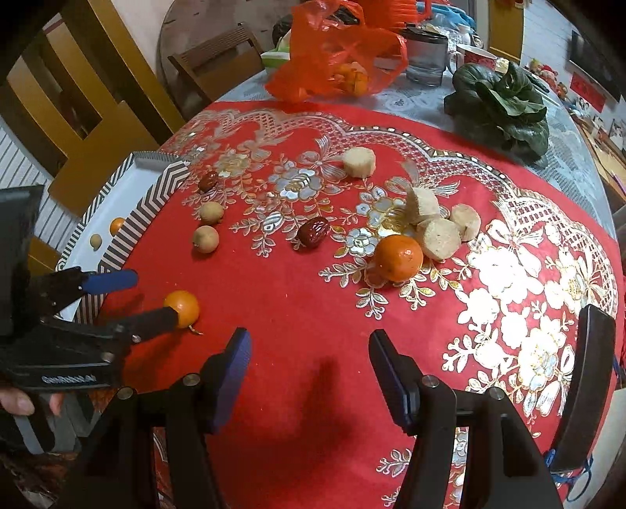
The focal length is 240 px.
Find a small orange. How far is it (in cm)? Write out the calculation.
Pixel: (398, 257)
Edges: (390, 235), (406, 280)
Span in pixels = √((406 - 390)² + (280 - 235)²) = 48 px
Physical span ≈ 3.3 cm
Depth = focal length · physical span / span in pixels = 240 · 3.3 / 48 = 16.5 cm
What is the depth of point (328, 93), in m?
0.300
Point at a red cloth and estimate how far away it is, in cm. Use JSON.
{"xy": [309, 432], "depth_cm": 14.1}
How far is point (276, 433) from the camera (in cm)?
14.4
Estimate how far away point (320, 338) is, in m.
0.169
